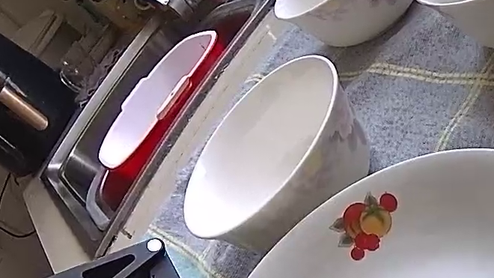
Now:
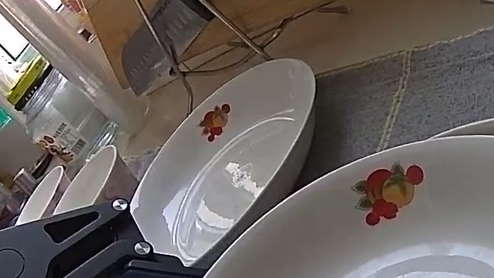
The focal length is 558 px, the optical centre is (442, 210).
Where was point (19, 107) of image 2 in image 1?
out of view
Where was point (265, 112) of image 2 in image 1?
out of view
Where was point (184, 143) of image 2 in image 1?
out of view
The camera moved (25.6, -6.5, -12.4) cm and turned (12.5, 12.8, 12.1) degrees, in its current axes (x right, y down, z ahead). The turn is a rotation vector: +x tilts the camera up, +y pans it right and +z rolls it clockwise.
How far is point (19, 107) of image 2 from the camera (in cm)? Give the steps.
Same point in image 1: out of view, so can't triangulate
Depth by eye ~ 54.6 cm
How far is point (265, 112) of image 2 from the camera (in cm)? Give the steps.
Same point in image 1: out of view, so can't triangulate
Depth by eye ~ 38.2 cm
